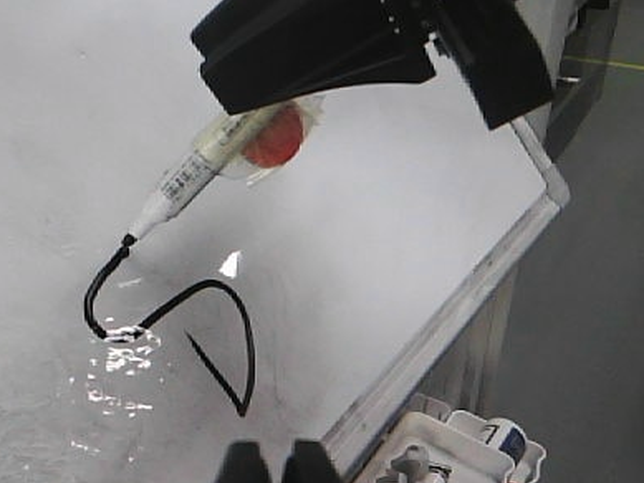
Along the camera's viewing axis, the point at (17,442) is 27.2 cm out.
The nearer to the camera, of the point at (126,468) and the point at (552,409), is the point at (126,468).
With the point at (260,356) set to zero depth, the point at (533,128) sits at 27.4 cm.
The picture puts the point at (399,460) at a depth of 57.7 cm.
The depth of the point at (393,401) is 41.1 cm.
